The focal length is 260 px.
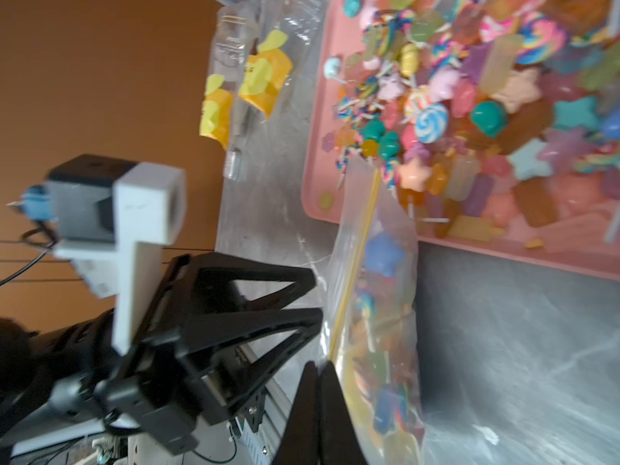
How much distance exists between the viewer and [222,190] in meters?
0.67

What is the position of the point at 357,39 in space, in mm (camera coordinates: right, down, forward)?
(55, -206, 291)

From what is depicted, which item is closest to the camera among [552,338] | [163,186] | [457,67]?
[163,186]

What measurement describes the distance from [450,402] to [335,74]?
32.8 centimetres

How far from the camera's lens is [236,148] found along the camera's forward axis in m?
0.61

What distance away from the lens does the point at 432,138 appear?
191 mm

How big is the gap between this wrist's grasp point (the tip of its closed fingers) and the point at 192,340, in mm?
77

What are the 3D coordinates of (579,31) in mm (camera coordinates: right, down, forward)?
(129, -89, 117)

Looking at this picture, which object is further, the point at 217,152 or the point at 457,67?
the point at 217,152

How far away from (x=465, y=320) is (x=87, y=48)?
2.519 ft

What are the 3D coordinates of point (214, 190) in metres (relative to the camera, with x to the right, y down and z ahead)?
(-0.251, -0.105, 0.699)

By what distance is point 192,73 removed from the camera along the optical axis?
63.3cm

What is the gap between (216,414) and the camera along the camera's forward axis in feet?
0.53

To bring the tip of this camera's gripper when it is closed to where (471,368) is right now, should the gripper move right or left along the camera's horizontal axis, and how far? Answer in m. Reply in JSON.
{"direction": "right", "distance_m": 0.106}

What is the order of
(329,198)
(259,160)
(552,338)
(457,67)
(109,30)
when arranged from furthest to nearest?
(109,30) > (259,160) > (329,198) > (457,67) > (552,338)

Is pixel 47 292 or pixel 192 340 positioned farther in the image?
pixel 47 292

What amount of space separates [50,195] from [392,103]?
23.4 cm

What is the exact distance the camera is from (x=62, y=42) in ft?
1.67

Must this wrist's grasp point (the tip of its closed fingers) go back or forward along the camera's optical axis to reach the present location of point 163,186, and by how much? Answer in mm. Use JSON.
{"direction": "forward", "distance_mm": 26}

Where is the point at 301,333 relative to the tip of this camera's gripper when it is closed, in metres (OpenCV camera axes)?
(-0.009, 0.012, 0.073)

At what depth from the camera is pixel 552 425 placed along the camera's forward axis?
0.14 meters

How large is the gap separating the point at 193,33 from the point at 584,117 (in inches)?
29.90

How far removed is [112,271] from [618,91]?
265 mm

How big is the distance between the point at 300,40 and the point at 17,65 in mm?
528

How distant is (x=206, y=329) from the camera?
0.14m

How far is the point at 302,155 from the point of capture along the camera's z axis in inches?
14.83

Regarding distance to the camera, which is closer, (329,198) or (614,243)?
(614,243)
